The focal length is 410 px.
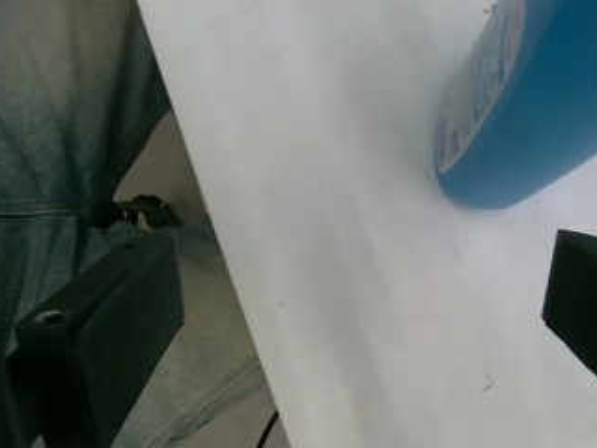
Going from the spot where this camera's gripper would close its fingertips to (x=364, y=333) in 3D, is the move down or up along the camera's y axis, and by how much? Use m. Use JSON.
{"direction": "down", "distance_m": 0.048}

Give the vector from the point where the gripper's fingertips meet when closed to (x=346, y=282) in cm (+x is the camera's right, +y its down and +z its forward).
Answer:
(0.8, 2.4, 9.5)

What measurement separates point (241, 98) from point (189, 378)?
22.1 centimetres

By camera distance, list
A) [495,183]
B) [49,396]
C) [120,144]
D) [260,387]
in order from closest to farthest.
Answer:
[49,396], [495,183], [260,387], [120,144]

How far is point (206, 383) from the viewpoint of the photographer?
1.079ft

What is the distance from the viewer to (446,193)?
20.3 cm

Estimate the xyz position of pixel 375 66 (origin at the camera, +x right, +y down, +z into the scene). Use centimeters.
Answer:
(4.4, -8.8, 22.4)

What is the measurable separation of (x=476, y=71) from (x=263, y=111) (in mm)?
118

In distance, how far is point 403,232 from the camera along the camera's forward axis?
207mm

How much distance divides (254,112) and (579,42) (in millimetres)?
167

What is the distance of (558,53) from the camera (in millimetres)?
93

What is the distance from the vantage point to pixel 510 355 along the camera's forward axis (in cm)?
19.0

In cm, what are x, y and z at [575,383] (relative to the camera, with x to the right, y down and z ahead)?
(13.2, 7.6, 18.4)

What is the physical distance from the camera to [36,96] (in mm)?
383

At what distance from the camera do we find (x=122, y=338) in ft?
0.242

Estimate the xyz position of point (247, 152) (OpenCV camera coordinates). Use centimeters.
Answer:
(-2.8, -3.9, 22.5)

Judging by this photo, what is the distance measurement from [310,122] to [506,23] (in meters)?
0.120

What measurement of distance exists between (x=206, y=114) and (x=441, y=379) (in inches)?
7.37

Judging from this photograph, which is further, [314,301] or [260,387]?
[260,387]

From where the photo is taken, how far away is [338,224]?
21.2cm

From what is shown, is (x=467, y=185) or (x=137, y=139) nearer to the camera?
(x=467, y=185)

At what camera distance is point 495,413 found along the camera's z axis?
0.186 meters

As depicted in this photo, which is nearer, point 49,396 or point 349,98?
point 49,396

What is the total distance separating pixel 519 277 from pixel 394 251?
0.208ft

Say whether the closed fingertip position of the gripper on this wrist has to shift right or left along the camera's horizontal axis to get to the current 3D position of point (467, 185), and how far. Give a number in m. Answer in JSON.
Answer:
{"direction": "right", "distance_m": 0.058}

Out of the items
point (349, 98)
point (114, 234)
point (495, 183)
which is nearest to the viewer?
point (495, 183)

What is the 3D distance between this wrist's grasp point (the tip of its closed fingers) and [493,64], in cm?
7.5
